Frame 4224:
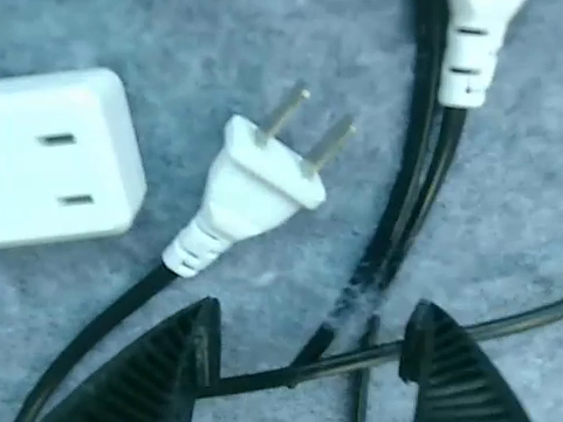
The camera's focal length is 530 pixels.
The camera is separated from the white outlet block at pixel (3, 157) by 0.096 m.
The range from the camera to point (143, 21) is 0.106 m.
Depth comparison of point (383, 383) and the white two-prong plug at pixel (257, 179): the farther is point (383, 383).
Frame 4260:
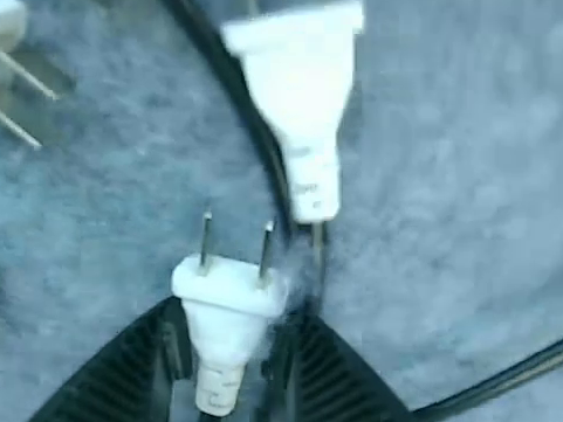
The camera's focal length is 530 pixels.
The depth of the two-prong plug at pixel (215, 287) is 0.108 m.
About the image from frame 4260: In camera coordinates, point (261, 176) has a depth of 0.111 m.
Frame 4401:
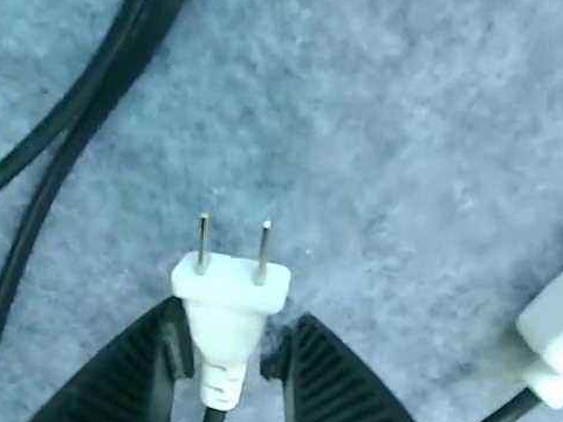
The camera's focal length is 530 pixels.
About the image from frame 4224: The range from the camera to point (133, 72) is 0.110 m.
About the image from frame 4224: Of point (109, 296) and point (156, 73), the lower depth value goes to point (156, 73).
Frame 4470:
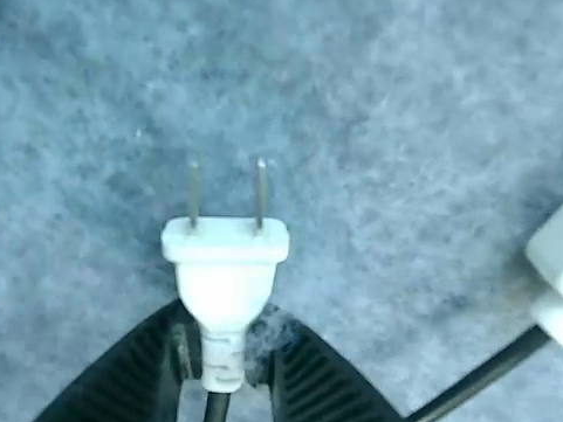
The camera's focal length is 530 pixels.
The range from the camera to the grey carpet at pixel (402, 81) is 0.102 m.
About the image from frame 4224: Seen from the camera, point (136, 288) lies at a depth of 0.129 m.
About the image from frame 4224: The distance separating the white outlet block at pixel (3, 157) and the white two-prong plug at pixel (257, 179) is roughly 0.048 m.
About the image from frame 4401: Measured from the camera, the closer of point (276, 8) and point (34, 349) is point (276, 8).
